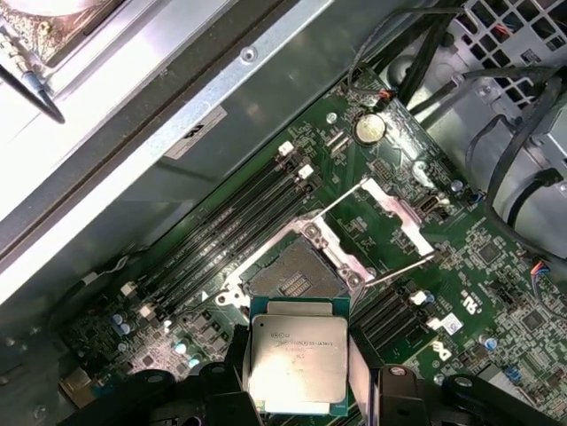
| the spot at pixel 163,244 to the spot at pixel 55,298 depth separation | 6.1 cm |
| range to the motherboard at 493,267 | 25.1 cm |
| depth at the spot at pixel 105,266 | 22.9 cm |
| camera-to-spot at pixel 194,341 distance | 26.2 cm |
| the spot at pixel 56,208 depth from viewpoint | 10.8 cm |
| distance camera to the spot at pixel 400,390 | 9.5 cm |
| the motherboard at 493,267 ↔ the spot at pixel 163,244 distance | 24.1 cm |
